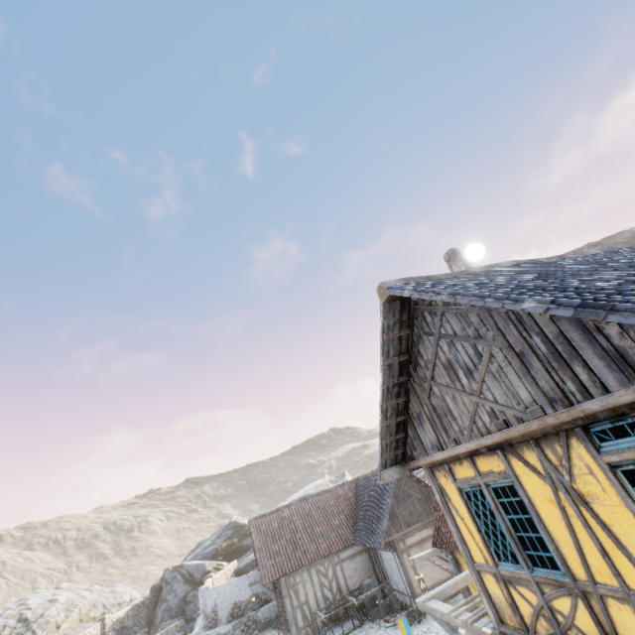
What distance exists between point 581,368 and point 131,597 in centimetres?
4665

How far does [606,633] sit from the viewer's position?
405 cm

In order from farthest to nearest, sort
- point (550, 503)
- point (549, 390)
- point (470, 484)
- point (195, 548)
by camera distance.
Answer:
point (195, 548)
point (470, 484)
point (550, 503)
point (549, 390)

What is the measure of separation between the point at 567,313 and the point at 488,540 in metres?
4.93

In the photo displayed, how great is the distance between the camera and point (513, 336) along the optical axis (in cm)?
422

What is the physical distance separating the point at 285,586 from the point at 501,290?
20014mm

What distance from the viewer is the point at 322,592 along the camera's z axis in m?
17.1

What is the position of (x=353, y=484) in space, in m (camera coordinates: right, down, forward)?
(2.59, 11.97, 22.73)

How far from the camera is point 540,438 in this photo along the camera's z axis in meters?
4.43

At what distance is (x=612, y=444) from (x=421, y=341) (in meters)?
3.00

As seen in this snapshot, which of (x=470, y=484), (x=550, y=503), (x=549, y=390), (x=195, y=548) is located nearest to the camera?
(x=549, y=390)

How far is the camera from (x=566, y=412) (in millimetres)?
3742

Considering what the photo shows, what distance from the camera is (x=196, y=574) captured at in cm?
2900

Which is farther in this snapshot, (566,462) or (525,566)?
(525,566)

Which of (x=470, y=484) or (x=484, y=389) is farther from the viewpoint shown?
(x=470, y=484)

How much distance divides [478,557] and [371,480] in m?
14.8

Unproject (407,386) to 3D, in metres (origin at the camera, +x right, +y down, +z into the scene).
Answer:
(1.90, 1.46, 6.73)

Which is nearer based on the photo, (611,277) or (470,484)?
(611,277)

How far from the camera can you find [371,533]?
16.5 metres

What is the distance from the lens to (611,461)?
363 centimetres

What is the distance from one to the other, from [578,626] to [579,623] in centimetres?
6

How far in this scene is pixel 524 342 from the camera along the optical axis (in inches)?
161

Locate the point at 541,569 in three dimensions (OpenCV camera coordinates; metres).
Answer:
(3.37, 3.79, 4.78)
